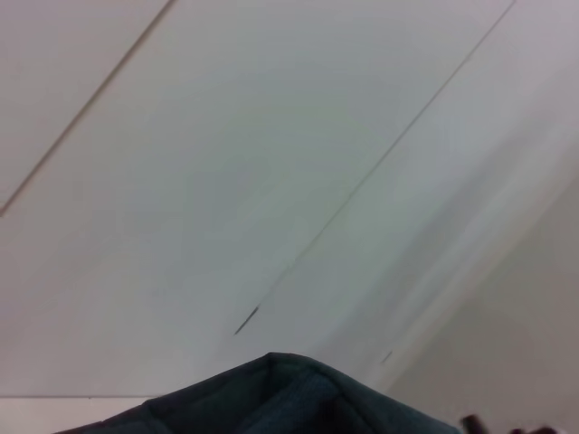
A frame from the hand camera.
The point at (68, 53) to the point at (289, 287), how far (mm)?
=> about 454 mm
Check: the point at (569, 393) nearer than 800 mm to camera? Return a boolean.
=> false
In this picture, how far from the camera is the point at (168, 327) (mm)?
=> about 564 mm
